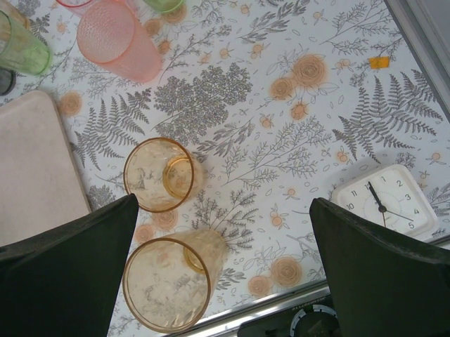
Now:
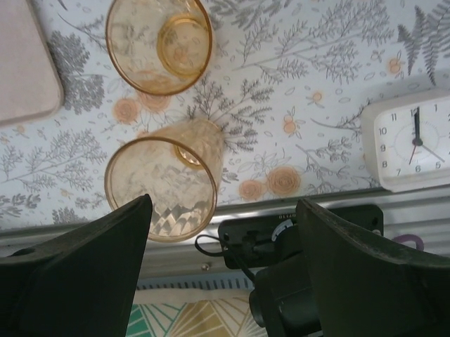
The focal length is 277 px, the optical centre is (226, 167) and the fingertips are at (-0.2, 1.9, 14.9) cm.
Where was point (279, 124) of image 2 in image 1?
[268, 220]
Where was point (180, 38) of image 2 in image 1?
[179, 172]
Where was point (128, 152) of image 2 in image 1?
[141, 259]
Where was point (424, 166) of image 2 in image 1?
[399, 228]
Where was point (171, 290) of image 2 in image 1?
out of view
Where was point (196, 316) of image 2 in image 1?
out of view
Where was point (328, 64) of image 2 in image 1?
[291, 166]
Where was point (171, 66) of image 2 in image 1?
[174, 192]
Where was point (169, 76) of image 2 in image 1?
[174, 200]
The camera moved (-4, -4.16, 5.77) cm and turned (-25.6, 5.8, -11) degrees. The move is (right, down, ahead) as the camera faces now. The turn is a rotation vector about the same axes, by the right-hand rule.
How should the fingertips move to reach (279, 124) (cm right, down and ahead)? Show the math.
Same point in image 1: (268, 220)
Lens distortion: small
With the camera's turn undone = (268, 220) rotated by (25.6, -5.8, 11) degrees = (241, 99)
Shift in x = 241 - 279 = -38 px
Pixels from centre = 241 - 226 = 15 px
Depth = (focal length * move right - pixels from centre * move ahead) / shift = (277 * (-4) - 15 * 5.77) / (-38) = (-1108 - 86.55) / (-38) = -1194.55 / (-38) = 31.4 cm
Right of the camera = (x - centre x) * depth / focal length = (279 - 226) * 31.4 / 277 = 6.0 cm
Down from the camera = (y - centre y) * depth / focal length = (124 - 167) * 31.4 / 277 = -4.9 cm
Offset = (right, down, depth) - fingertips = (6.0, -4.9, 31.4) - (-0.2, 1.9, 14.9) = (6.2, -6.8, 16.5) cm
Would closing now pinch that exact spot? no
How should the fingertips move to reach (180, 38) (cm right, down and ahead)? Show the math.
Same point in image 1: (179, 172)
Lens distortion: small
With the camera's turn undone = (179, 172) rotated by (25.6, -5.8, 11) degrees = (155, 26)
Shift in x = 155 - 180 = -25 px
Pixels from centre = 155 - 226 = -71 px
Depth = (focal length * move right - pixels from centre * move ahead) / shift = (277 * (-4) - (-71) * 5.77) / (-25) = (-1108 - (-409.67)) / (-25) = -698.33 / (-25) = 27.9 cm
Right of the camera = (x - centre x) * depth / focal length = (180 - 226) * 27.9 / 277 = -4.6 cm
Down from the camera = (y - centre y) * depth / focal length = (38 - 167) * 27.9 / 277 = -13.0 cm
Offset = (right, down, depth) - fingertips = (-4.6, -13.0, 27.9) - (-0.2, 1.9, 14.9) = (-4.4, -14.9, 13.0) cm
Would closing now pinch that exact spot? no
